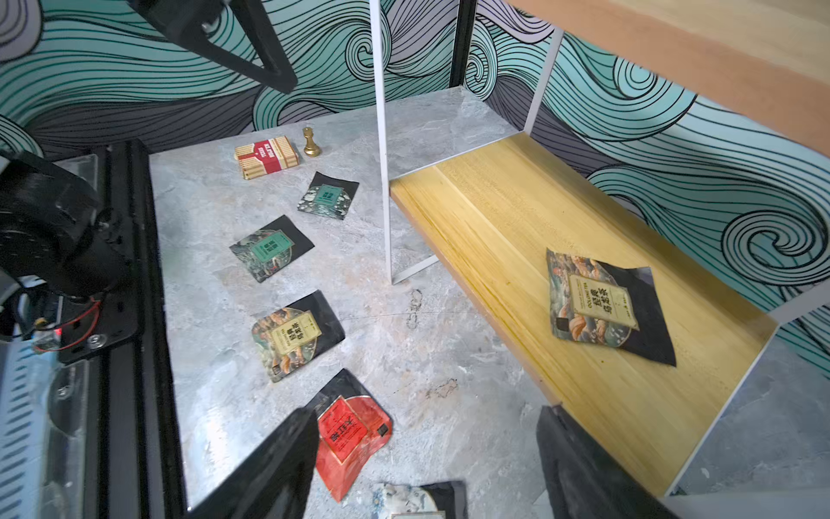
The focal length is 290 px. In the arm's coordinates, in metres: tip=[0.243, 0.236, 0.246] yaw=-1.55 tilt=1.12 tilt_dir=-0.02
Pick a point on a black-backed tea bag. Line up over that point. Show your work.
Black-backed tea bag: at (330, 195)
Spot straight below the gripper: (403, 470)
Error right in the image ≈ -0.141 m
Error up in the image ≈ 0.355 m
Image right, in the arm's axes = (cos(yaw), sin(yaw)) = (cos(-1.55), sin(-1.55)) = (0.021, -1.000)
Image up, in the arm's axes = (-sin(yaw), cos(yaw)) = (1.000, 0.021)
Move = error right × image right + error up × image up = -0.141 × (0.021, -1.000) + 0.355 × (1.000, 0.021) = (0.352, 0.148) m
Goal = tip + move = (0.243, 0.236) + (0.352, 0.148) = (0.595, 0.384) m
Distance to move = √(0.352² + 0.148²) = 0.382 m
Lined up already (within 0.02 m)? 0.382 ≥ 0.02, so no
